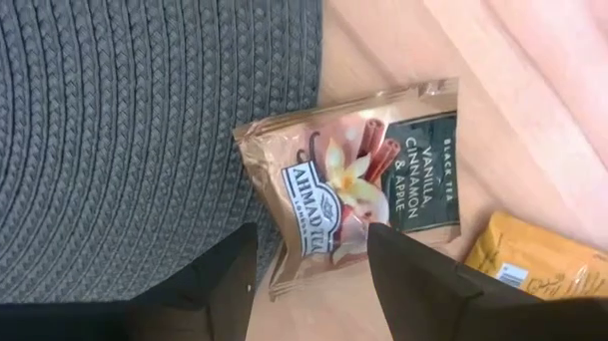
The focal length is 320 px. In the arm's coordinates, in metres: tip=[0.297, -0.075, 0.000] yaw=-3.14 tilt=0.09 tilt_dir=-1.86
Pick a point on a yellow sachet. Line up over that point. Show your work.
Yellow sachet: pixel (540, 262)
Where the gripper would land: (316, 231)
Gap right in the image ≈ 0.093 m
Gap up in the image ≈ -0.018 m
Image right, in the arm's axes = (cos(yaw), sin(yaw)) = (cos(-3.14), sin(-3.14)) = (-1.000, -0.002)
Image up, in the arm's axes = (-sin(yaw), cos(yaw)) = (0.002, -1.000)
Move = gap right * image right + gap up * image up = 0.093 * (-1.000, -0.002) + (-0.018) * (0.002, -1.000) = (-0.093, 0.018) m
New position = tip + move = (0.297, -0.075) + (-0.093, 0.018) = (0.204, -0.057) m
Length of the move = sqrt((-0.093)^2 + 0.018^2) = 0.095 m
Lined up before moving (within 0.02 m)? 0.095 >= 0.02, so no
